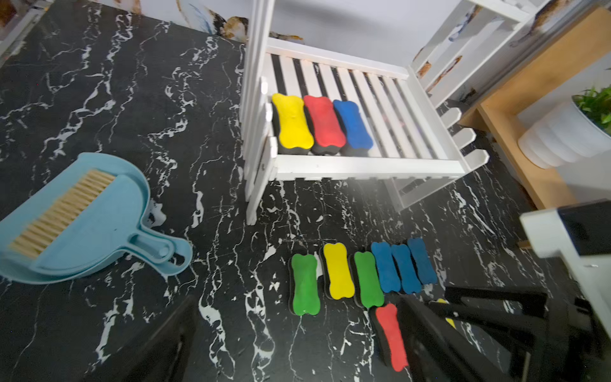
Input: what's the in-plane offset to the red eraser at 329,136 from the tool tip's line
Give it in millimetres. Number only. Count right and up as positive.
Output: 34, 29
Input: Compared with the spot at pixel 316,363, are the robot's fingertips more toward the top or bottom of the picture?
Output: top
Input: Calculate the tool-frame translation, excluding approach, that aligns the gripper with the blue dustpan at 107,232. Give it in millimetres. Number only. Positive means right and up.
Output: -218, -66
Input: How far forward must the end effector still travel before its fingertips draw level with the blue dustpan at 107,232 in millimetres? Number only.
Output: 132
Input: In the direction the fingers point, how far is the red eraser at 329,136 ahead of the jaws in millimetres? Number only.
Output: 169
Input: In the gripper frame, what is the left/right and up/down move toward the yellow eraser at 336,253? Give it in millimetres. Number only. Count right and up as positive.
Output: 56, -140
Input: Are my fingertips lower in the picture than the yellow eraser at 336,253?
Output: yes
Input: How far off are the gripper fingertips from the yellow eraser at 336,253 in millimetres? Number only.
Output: 234
